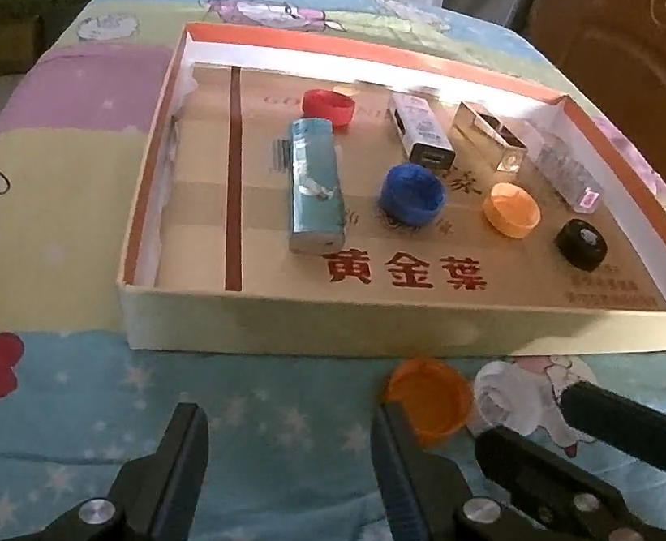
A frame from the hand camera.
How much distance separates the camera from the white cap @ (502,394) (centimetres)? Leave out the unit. 17.2
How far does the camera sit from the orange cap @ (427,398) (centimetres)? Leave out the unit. 16.4
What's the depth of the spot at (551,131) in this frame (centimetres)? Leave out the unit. 36.3
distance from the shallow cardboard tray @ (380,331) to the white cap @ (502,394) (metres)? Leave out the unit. 0.053
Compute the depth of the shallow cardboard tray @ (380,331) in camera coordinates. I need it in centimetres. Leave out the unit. 16.6
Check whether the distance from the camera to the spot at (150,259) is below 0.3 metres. Yep.
